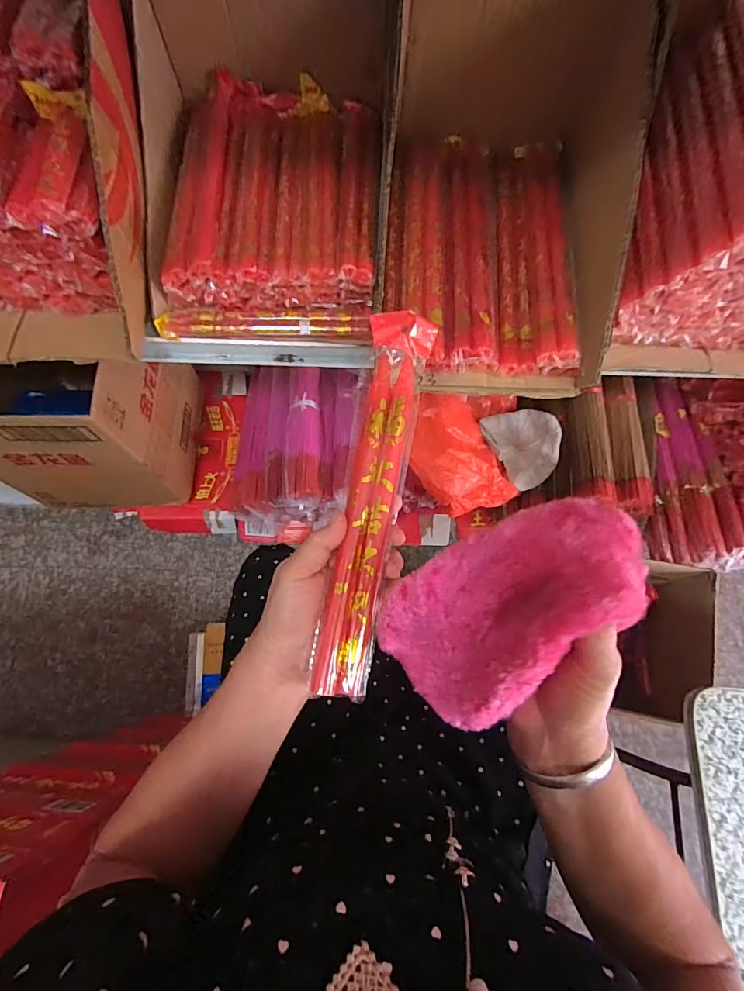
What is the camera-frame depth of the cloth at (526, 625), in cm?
25.1
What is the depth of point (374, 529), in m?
0.311
